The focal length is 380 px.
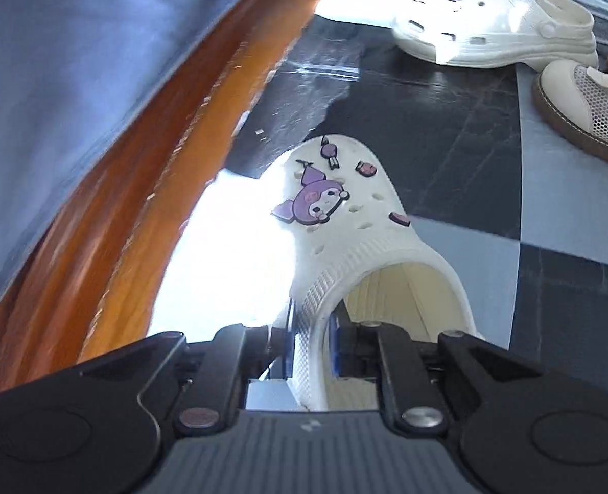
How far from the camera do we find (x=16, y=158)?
0.146 m

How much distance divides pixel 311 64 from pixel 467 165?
0.213m

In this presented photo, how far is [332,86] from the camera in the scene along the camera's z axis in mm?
384

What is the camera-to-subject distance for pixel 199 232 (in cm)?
32.0

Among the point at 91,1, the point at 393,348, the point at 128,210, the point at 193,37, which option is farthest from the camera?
the point at 128,210

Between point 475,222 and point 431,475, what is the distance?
0.281 metres

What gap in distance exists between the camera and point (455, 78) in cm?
37.5

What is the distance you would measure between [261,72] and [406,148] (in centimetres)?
19.6

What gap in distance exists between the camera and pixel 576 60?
31.9 cm

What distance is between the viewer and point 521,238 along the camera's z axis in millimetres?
285

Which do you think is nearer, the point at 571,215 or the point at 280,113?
the point at 571,215

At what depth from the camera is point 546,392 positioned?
0.062 m

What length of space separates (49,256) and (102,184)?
75 mm

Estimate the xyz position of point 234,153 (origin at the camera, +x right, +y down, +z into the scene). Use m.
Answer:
(-0.066, -0.089, 0.355)

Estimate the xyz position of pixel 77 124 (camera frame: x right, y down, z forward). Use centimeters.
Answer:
(-13.1, -6.9, 18.5)

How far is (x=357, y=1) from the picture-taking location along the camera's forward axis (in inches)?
18.20

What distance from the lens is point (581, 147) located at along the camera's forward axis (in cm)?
30.7

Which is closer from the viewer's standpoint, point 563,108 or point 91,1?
point 91,1

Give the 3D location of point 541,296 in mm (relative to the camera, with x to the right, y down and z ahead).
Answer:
(188, 42, 261)

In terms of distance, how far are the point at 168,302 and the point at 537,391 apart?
0.920ft

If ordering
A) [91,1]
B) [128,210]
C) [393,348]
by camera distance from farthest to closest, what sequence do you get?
[128,210]
[91,1]
[393,348]

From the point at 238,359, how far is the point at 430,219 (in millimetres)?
250

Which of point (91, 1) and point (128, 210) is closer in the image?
point (91, 1)
